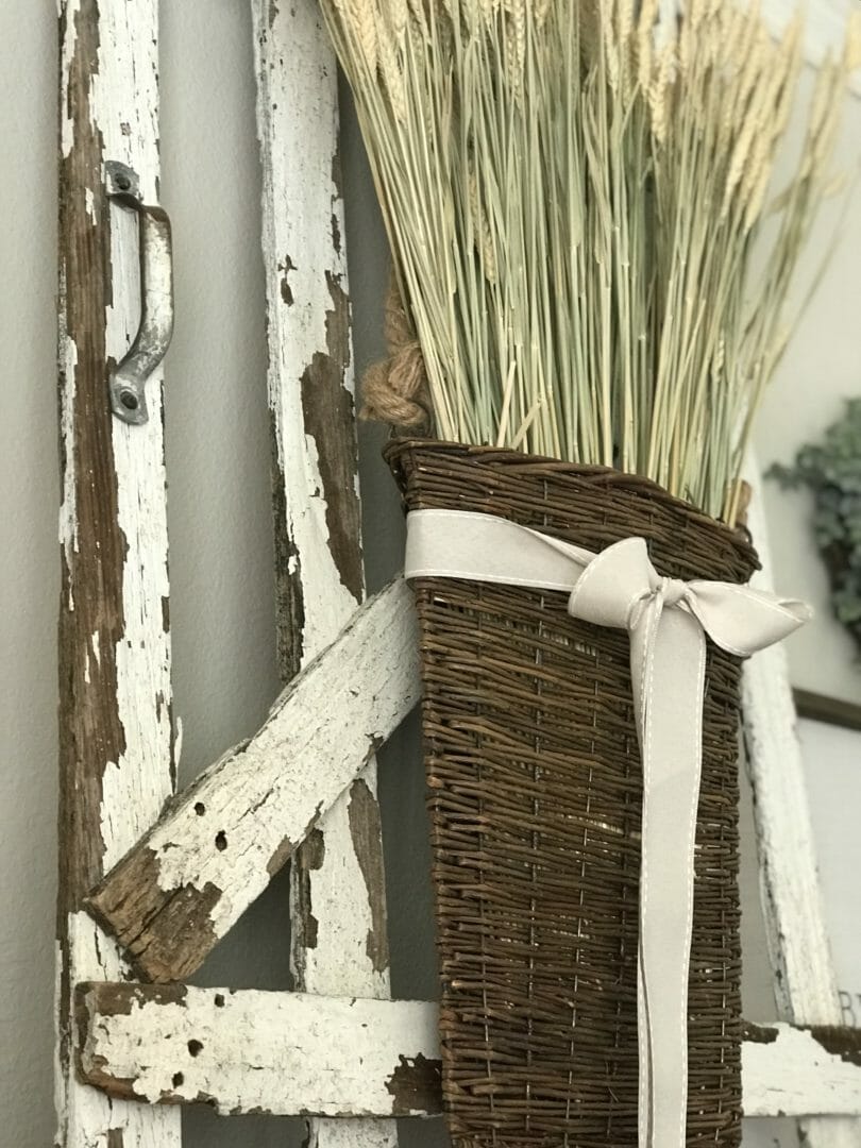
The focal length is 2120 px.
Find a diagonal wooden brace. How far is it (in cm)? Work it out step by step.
Position in the image: (262, 797)
Edges: (131, 956), (414, 614)
Span in pixels = √((414 − 131)² + (956 − 614)²) = 444 px
Actual span ≈ 26.8 cm
Depth = focal length × actual span ÷ span in pixels = 2120 × 26.8 ÷ 444 = 128.0 cm
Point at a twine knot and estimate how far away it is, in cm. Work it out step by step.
Position in the image: (399, 373)
Edges: (392, 274), (400, 426)
Span in pixels = √((400 − 392)² + (426 − 274)²) = 152 px
Actual span ≈ 9.7 cm
Depth = focal length × actual span ÷ span in pixels = 2120 × 9.7 ÷ 152 = 135.3 cm
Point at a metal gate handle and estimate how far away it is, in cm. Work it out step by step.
Position in the image: (149, 299)
Edges: (135, 174), (140, 422)
Span in pixels = √((140 − 135)² + (422 − 174)²) = 248 px
Actual span ≈ 15.6 cm
Depth = focal length × actual span ÷ span in pixels = 2120 × 15.6 ÷ 248 = 133.4 cm
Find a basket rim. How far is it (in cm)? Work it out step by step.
Position in the image: (572, 470)
Edges: (392, 439), (747, 532)
Span in pixels = √((747 − 392)² + (532 − 439)²) = 367 px
Actual span ≈ 23.2 cm
Depth = focal length × actual span ÷ span in pixels = 2120 × 23.2 ÷ 367 = 134.0 cm
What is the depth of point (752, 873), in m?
1.64
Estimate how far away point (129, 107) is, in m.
1.37
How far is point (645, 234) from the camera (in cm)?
149.4
